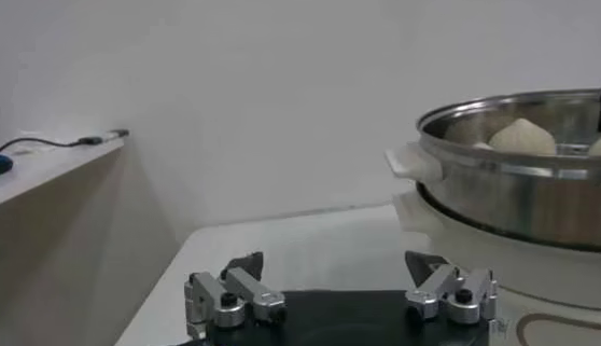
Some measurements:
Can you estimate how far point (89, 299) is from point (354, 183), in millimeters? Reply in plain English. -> The Euclidean distance from point (354, 183) to point (89, 299) measures 654 mm.
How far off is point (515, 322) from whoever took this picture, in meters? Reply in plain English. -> The distance from the camera to point (515, 322) is 0.302 m.
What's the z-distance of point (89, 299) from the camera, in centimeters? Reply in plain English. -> The distance between the lens and point (89, 299) is 81.9 cm.
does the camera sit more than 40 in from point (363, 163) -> nope
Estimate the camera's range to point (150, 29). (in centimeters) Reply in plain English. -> Looking through the camera, point (150, 29) is about 63.7 cm away.
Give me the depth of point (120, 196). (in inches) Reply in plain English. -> Point (120, 196) has a depth from the camera of 29.1 in.
